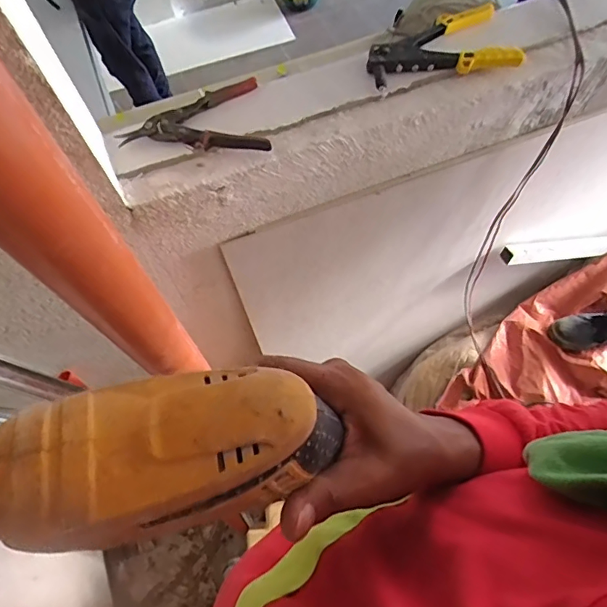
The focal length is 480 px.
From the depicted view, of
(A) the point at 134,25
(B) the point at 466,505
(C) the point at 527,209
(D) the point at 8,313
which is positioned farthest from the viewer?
(A) the point at 134,25

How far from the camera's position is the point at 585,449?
227mm

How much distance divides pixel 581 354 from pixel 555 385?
11.6 cm

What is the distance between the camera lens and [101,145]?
701 mm

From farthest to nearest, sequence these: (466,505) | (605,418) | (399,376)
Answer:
(399,376) > (605,418) > (466,505)

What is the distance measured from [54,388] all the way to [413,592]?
960 millimetres

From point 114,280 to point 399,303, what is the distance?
0.877 m

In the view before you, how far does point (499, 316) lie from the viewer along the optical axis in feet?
5.025

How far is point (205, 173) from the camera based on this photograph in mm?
732

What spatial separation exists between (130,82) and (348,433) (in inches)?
88.94

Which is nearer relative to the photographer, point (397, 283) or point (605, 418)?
point (605, 418)

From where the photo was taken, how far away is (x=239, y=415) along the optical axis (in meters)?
0.193

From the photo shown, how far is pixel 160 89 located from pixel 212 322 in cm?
161.4

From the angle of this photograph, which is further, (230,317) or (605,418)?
(230,317)

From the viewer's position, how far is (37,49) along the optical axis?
0.583m

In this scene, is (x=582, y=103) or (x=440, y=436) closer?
(x=440, y=436)

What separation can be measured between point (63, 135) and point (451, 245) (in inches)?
34.90

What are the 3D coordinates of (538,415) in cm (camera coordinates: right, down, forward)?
(17.8, 8.4, 36.3)

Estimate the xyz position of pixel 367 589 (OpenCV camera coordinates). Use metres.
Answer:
(0.033, 0.146, 0.245)

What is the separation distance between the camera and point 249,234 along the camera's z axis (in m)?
0.874

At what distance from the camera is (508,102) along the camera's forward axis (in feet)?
2.647

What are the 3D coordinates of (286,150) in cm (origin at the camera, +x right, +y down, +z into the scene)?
(-2.6, -23.6, 73.1)

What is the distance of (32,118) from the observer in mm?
390
